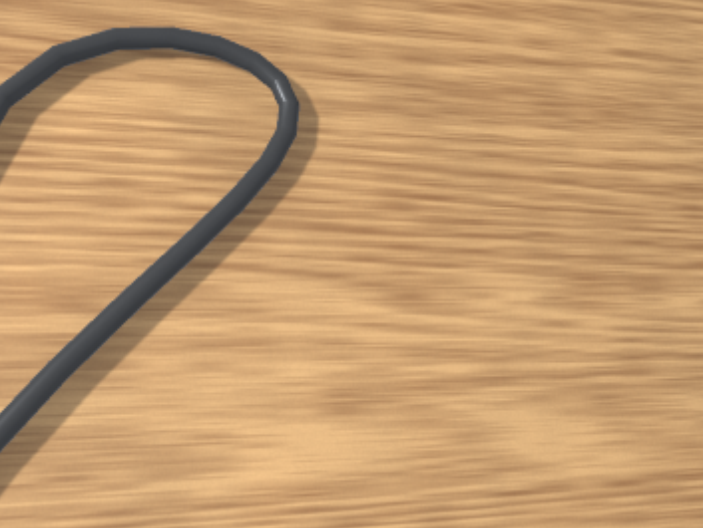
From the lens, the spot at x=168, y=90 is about 23 cm away.
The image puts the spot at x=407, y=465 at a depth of 22 cm.
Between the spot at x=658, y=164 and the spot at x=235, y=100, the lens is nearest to the spot at x=235, y=100.
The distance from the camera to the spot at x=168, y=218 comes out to 22 cm.
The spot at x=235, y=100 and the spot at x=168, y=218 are 4 cm apart.
